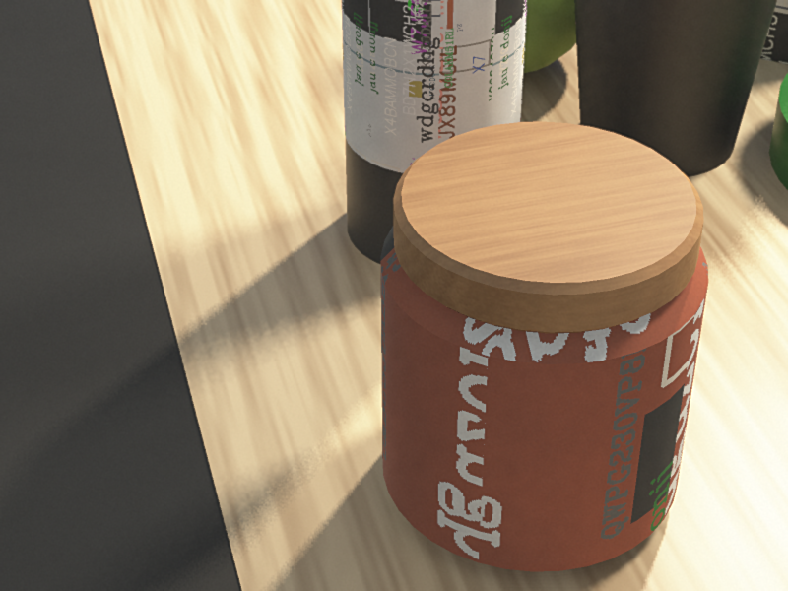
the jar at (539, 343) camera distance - 36 cm.
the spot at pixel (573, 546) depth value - 39 cm.
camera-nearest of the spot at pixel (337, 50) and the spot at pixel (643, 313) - The spot at pixel (643, 313).
